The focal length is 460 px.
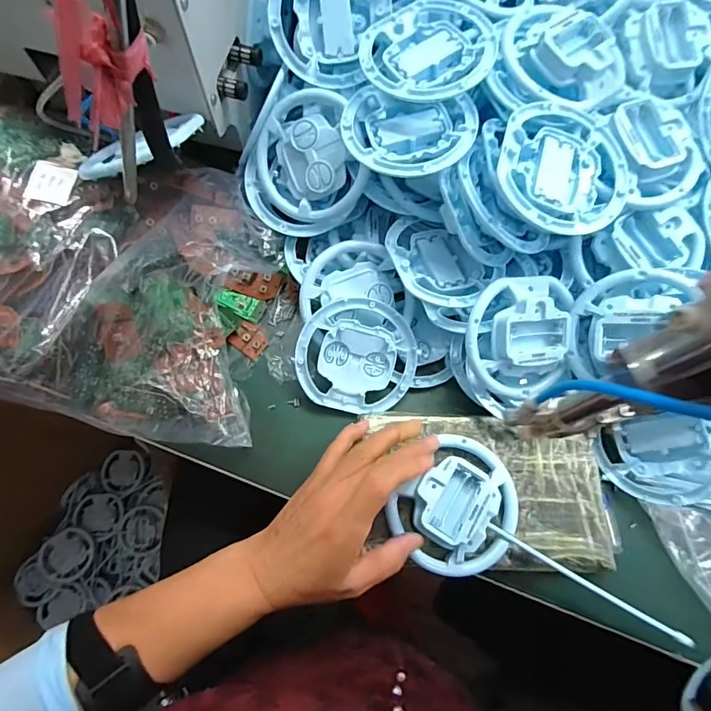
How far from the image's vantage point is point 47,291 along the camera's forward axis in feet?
1.099

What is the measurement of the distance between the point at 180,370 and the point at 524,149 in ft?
1.058

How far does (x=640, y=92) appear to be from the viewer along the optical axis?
0.374 m

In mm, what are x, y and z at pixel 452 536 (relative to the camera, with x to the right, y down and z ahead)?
(73, 137, 344)

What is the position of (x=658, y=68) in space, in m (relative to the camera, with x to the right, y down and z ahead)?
(0.248, -0.235, 0.374)

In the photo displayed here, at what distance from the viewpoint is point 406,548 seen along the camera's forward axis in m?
0.324

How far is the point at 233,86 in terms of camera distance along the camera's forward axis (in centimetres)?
39.2

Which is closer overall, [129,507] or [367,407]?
[367,407]

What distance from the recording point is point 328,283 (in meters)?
0.407

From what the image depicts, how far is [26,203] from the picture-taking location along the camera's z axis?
1.146 feet

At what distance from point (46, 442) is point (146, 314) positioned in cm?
65.5

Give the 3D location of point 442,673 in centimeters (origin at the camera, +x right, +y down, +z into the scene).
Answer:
(7.7, 27.9, 40.1)

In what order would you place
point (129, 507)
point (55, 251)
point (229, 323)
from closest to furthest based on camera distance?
point (55, 251) → point (229, 323) → point (129, 507)

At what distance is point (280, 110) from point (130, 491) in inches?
36.99

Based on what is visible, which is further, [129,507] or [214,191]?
[129,507]

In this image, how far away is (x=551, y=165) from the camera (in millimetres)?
345

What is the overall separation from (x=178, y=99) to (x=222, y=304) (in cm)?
17.8

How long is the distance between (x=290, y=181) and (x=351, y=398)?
0.205m

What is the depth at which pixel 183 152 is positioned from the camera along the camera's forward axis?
410 millimetres

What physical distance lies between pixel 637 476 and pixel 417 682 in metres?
0.249

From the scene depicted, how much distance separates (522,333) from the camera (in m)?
0.356

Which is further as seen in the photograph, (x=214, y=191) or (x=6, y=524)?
(x=6, y=524)

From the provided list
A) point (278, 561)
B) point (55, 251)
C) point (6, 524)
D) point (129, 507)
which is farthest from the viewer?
point (129, 507)
